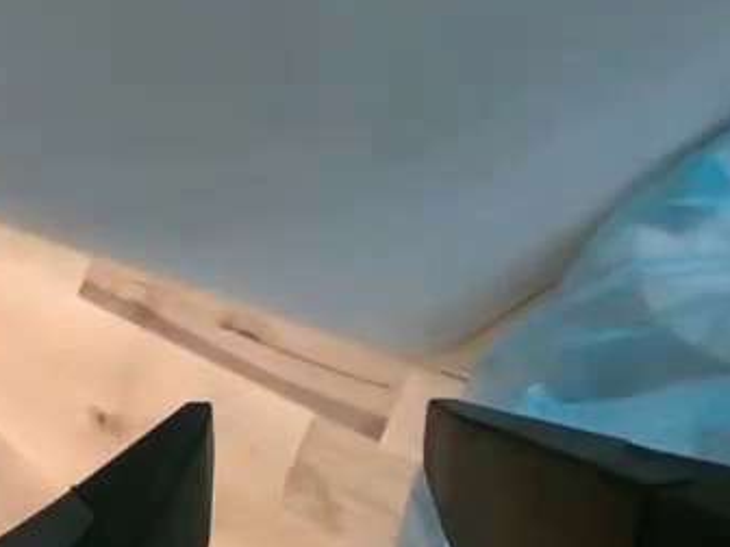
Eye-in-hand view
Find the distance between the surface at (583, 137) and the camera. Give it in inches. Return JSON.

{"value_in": 6.9}

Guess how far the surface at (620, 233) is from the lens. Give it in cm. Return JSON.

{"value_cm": 21.8}

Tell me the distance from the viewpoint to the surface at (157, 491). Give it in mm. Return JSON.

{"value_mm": 73}

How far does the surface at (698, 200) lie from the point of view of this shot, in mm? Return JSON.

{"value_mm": 209}

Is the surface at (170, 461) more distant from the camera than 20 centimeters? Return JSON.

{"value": false}

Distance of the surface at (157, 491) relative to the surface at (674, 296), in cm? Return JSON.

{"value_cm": 17.5}

